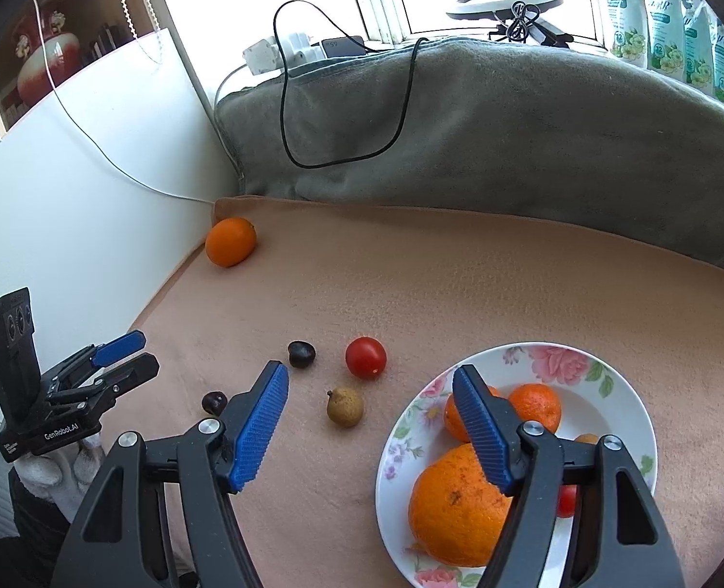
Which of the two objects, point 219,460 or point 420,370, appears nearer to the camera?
point 219,460

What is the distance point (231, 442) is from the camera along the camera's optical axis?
69 mm

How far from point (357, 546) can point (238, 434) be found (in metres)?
0.15

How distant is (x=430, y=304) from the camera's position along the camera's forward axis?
10.27 inches

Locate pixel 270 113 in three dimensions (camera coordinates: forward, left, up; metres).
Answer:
(0.333, 0.123, 0.240)

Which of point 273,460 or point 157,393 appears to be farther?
point 157,393

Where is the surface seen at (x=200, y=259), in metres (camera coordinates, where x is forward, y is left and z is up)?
(0.436, 0.265, 0.056)

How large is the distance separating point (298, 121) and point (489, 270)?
272mm

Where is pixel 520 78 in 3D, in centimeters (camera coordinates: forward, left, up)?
(16.9, -12.7, 17.4)

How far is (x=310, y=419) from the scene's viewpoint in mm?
220

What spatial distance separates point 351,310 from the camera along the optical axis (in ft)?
0.93

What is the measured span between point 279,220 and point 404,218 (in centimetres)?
19.8

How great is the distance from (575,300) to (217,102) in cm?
56.0

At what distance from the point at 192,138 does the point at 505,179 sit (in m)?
0.46

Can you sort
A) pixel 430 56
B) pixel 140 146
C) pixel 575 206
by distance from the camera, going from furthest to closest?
pixel 140 146 → pixel 575 206 → pixel 430 56

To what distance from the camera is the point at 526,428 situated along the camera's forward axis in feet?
0.23

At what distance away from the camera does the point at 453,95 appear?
0.21 metres

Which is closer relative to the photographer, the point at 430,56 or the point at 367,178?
the point at 430,56

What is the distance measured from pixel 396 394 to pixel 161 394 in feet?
0.87

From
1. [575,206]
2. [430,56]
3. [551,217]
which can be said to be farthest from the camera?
[551,217]

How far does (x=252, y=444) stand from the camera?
3.01 inches

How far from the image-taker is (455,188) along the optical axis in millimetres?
276

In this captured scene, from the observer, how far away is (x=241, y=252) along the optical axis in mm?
382
